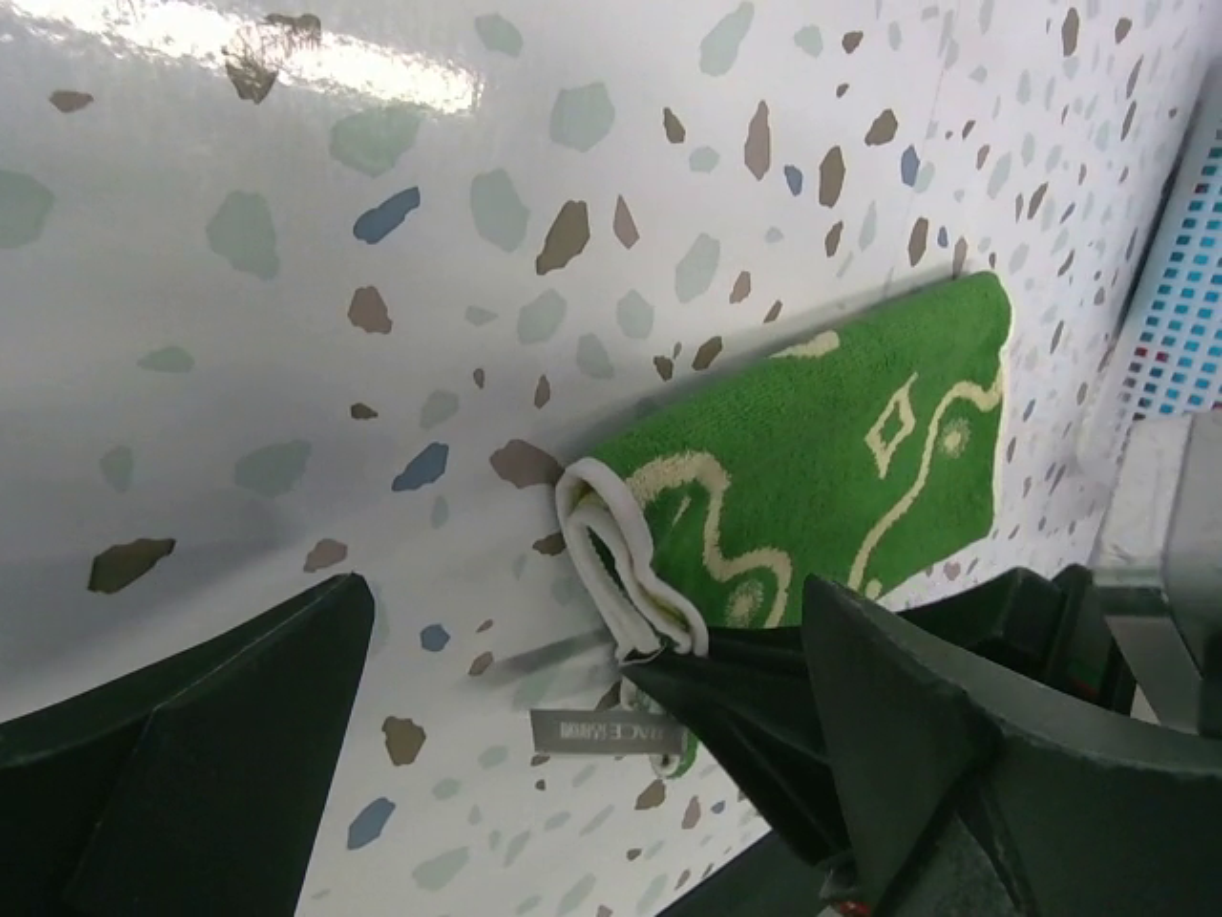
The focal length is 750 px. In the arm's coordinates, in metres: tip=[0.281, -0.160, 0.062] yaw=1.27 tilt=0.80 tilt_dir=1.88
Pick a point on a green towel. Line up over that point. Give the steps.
Green towel: at (837, 463)
Where the gripper would land: (449, 496)
Gap right in the picture ≈ 0.149 m
Gap up in the picture ≈ -0.028 m (measured parallel to the ground, though from here the point appears above the landing spot)
Picture right, in the arm's axes = (cos(yaw), sin(yaw)) = (cos(1.27), sin(1.27)) = (0.296, 0.955)
Picture up, in the arm's axes = (-sin(yaw), cos(yaw)) = (-0.955, 0.296)
Move = gap right * picture right + gap up * picture up = 0.149 * (0.296, 0.955) + (-0.028) * (-0.955, 0.296) = (0.071, 0.134) m
Target = tip + move = (0.281, -0.160) + (0.071, 0.134) = (0.352, -0.026) m
Distance to move = sqrt(0.071^2 + 0.134^2) = 0.152 m
Lined up to begin with (within 0.02 m)? 0.152 >= 0.02, so no
